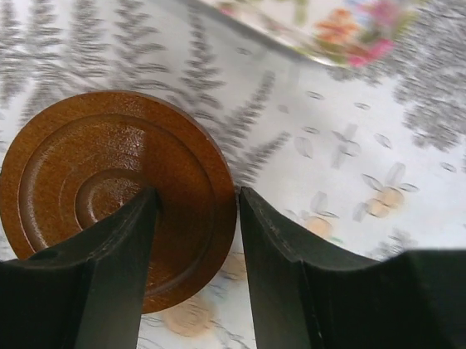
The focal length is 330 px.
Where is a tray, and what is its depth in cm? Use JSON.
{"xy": [337, 7], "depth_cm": 13.3}
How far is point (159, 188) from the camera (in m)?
0.15
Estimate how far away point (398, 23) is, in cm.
12.3
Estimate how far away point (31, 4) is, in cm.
14.0
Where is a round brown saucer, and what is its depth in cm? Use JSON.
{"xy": [96, 146], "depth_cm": 14.3}
